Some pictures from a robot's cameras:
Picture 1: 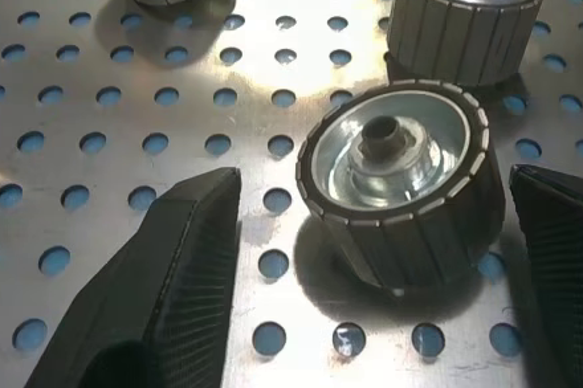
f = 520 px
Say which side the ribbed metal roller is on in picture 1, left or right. right
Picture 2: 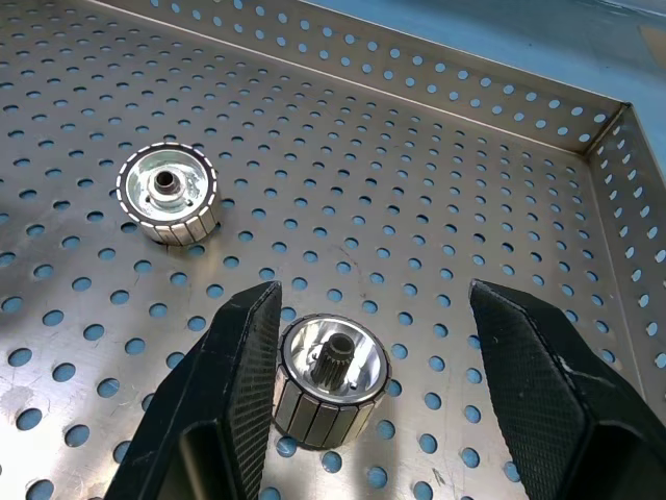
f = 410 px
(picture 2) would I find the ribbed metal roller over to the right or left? left
